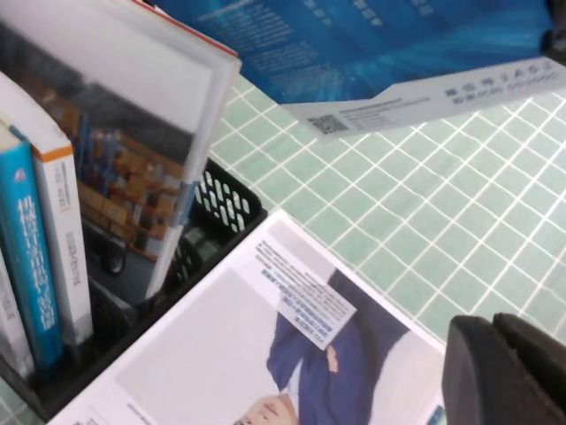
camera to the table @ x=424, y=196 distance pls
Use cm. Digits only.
64.7
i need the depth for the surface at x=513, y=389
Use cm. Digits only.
8.3
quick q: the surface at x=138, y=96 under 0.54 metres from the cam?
Yes.
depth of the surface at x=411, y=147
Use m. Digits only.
0.692
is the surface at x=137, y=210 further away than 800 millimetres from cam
No.
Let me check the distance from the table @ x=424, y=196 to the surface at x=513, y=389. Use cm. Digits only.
58.1
